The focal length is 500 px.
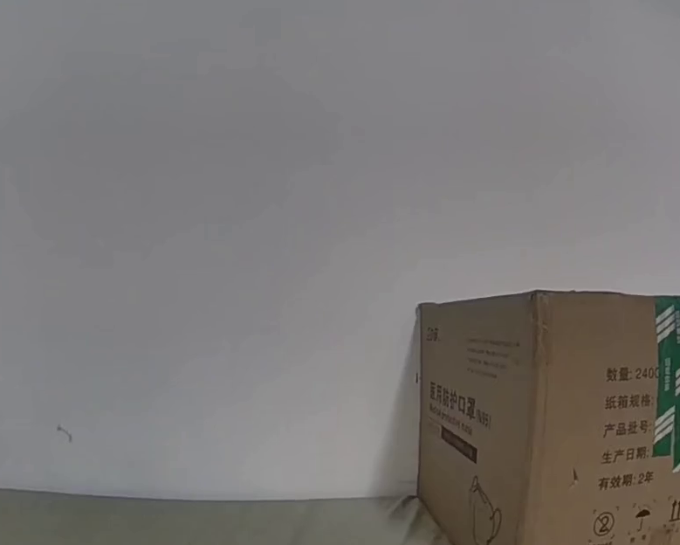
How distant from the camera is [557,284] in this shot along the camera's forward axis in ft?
4.389

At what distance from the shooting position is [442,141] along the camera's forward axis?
4.371ft

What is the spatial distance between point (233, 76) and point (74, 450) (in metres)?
1.087

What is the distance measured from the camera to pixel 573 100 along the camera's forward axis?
1.417 m

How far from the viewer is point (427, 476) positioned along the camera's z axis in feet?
3.700

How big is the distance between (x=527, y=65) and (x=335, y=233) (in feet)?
2.691

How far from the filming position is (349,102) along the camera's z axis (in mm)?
1309

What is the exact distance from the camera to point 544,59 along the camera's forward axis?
1.419 m

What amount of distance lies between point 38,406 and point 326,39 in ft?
4.183

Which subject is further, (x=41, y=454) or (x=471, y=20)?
(x=471, y=20)

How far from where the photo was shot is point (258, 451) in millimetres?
1176

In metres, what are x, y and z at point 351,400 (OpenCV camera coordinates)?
(0.032, 0.321, 1.224)

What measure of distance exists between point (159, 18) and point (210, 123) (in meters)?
0.386

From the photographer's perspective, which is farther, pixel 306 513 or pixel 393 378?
pixel 393 378

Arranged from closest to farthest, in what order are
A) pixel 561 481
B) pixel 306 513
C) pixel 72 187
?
1. pixel 561 481
2. pixel 306 513
3. pixel 72 187

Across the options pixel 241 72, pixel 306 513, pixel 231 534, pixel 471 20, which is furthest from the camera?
pixel 471 20

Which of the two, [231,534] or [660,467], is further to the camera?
[231,534]

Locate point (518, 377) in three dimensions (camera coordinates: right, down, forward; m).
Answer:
(0.270, 0.150, 0.704)

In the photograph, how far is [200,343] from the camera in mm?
1187

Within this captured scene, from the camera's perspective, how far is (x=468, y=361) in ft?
2.994

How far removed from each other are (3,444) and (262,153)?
1058 millimetres

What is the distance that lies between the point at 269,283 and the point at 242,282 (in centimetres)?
6.8

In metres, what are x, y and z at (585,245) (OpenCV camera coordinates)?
(0.722, -0.093, 1.364)
